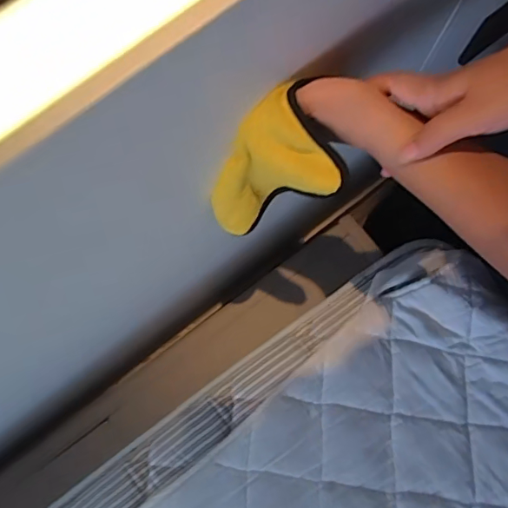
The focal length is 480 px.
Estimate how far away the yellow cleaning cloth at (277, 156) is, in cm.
45.4
